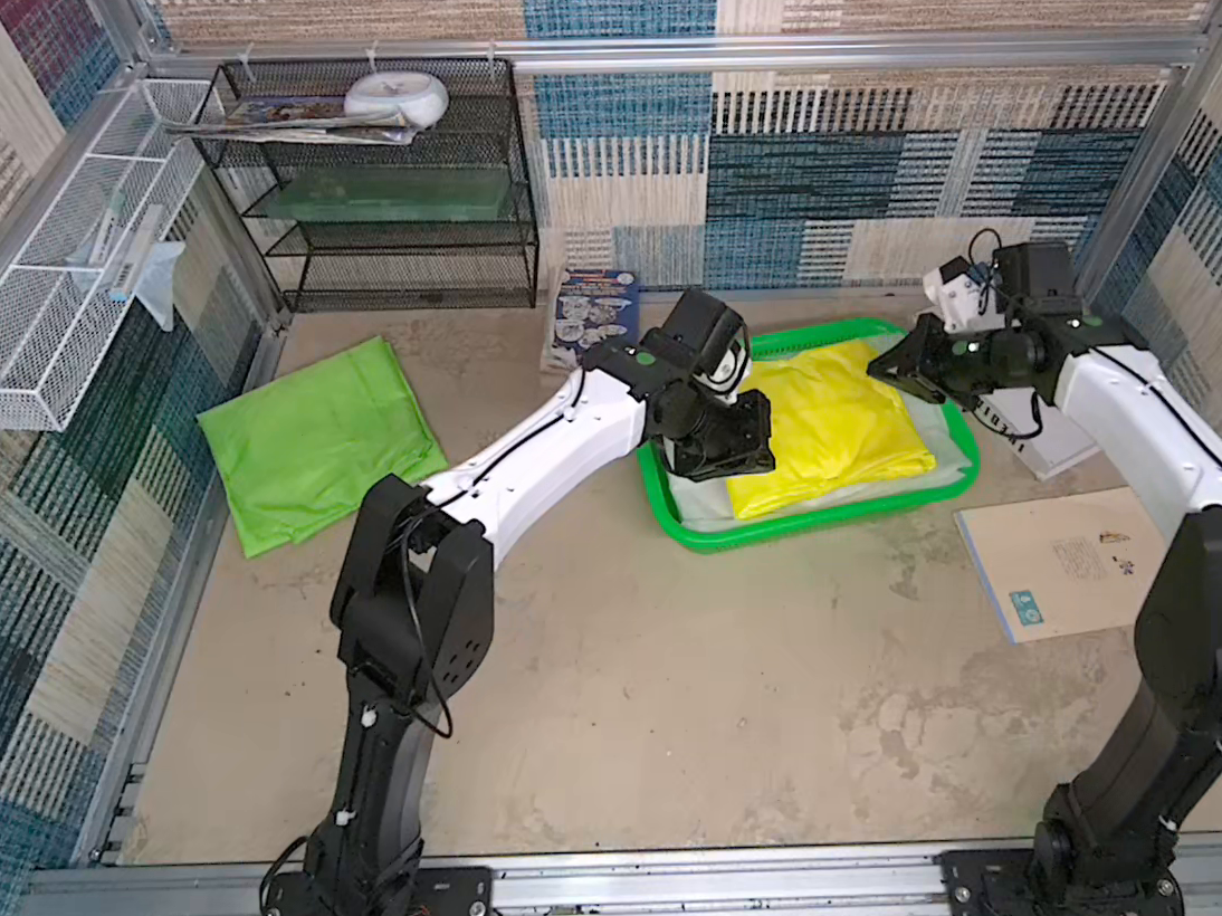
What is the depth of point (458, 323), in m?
1.198
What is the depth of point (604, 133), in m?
1.070
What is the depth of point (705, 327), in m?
0.720
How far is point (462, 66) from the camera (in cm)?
94.3
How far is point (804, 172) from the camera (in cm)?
112.0
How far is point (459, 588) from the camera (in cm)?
50.3
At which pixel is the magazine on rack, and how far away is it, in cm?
(274, 118), 93.9 cm
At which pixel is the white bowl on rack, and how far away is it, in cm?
(418, 98), 90.1 cm
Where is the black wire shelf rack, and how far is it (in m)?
(389, 183), 1.084 m
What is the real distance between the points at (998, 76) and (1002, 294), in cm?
40.0
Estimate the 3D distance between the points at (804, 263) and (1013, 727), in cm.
66.1
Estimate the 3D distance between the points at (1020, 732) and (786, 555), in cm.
28.7
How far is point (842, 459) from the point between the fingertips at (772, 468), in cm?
9.9
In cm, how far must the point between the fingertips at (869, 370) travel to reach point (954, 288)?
12.1
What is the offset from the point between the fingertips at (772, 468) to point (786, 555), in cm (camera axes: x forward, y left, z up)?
9.0, -3.0, -10.9
